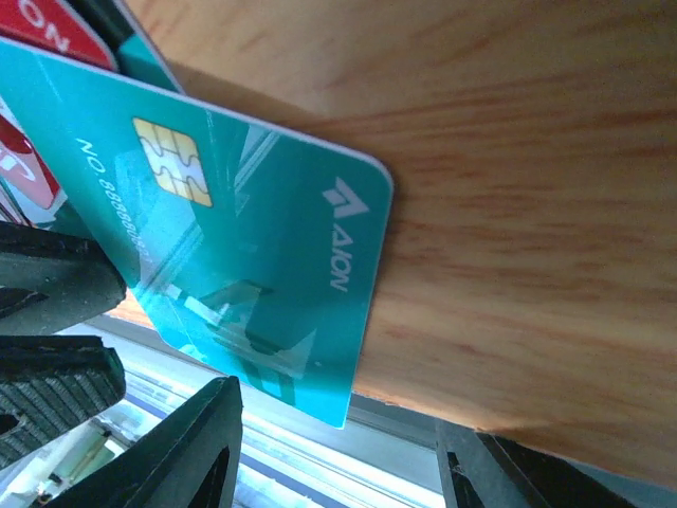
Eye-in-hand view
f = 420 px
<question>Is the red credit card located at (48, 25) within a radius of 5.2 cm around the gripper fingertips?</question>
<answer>No</answer>
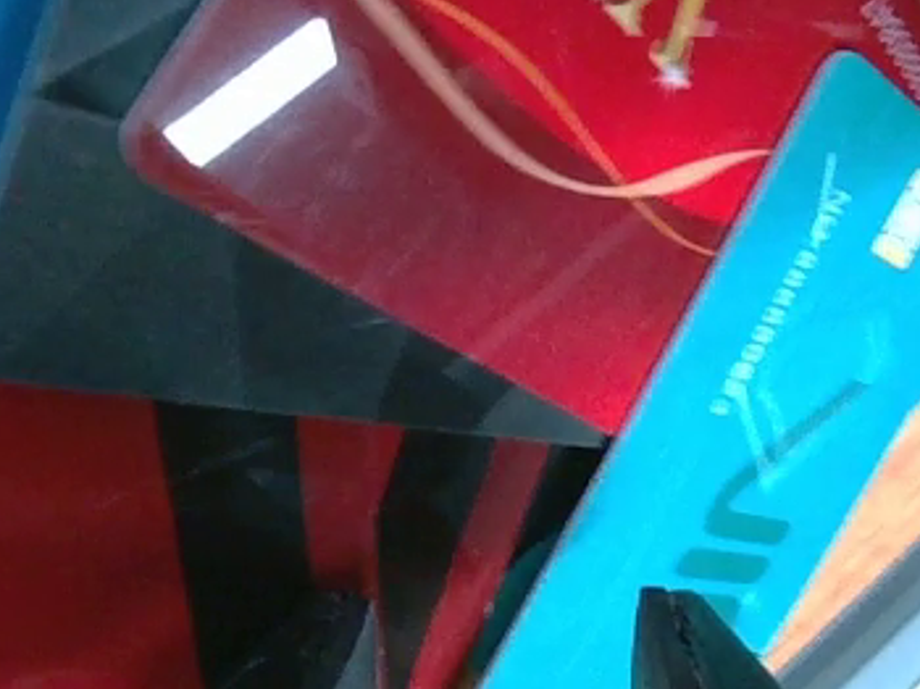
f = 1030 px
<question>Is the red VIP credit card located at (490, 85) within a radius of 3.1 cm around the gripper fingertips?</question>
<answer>No</answer>
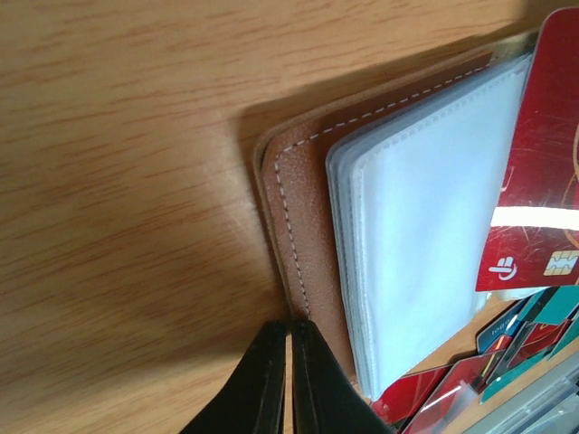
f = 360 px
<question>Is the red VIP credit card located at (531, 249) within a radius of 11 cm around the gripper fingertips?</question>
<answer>Yes</answer>
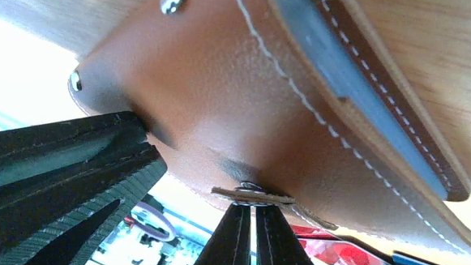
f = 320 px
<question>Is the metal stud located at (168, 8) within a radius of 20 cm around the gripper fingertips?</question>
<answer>Yes</answer>
